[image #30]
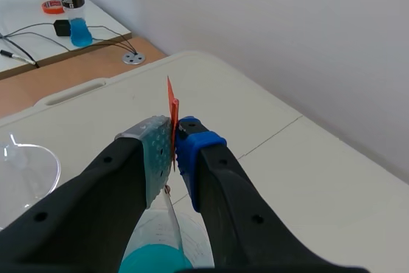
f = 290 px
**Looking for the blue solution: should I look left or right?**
Left.

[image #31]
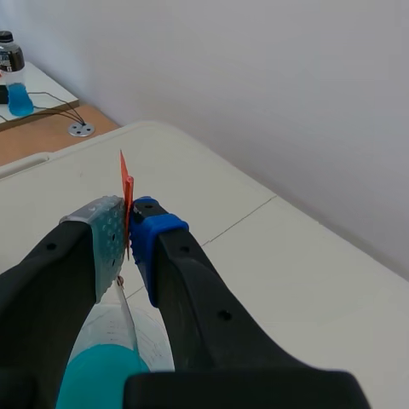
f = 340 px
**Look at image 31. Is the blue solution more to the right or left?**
Left.

